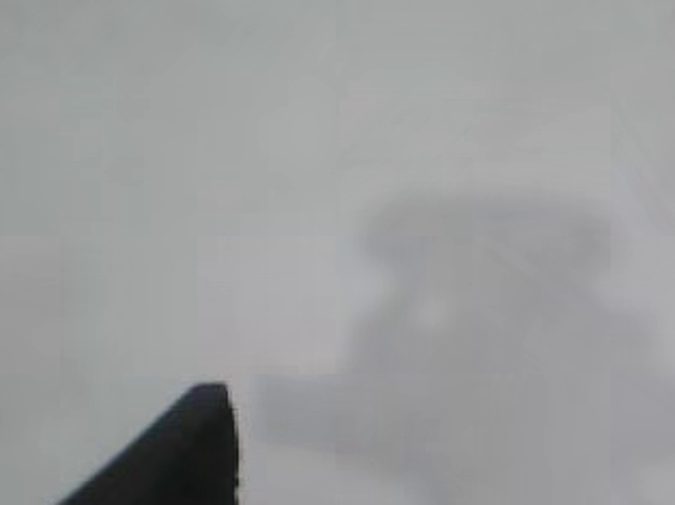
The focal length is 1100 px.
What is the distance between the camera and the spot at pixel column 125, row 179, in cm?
41.9
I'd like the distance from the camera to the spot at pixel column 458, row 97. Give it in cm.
40.7
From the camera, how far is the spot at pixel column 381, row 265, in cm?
40.6
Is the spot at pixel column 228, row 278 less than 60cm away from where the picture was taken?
Yes
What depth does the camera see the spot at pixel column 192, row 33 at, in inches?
16.5
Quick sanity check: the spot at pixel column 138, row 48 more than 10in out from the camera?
Yes
